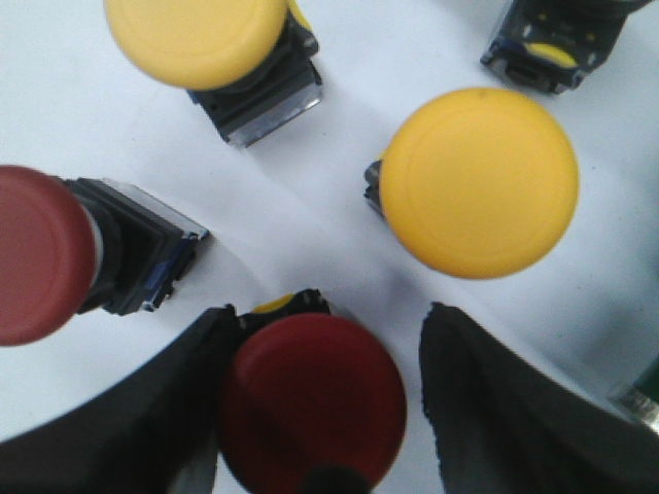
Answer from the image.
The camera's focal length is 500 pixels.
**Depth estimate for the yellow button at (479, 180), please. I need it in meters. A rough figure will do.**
0.10

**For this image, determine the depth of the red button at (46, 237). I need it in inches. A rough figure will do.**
4

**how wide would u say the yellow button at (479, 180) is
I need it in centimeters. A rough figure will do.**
4

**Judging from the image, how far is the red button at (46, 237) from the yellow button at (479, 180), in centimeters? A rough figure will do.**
9

